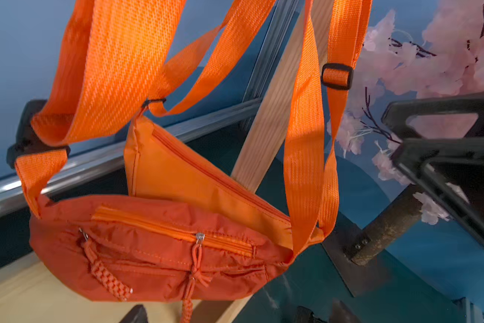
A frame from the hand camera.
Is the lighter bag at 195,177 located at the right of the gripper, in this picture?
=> no
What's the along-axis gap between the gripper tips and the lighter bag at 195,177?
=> about 25.3 centimeters
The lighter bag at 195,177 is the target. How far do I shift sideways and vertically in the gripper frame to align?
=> left by 6.4 centimeters; down by 9.8 centimeters
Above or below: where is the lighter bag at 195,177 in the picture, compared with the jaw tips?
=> above
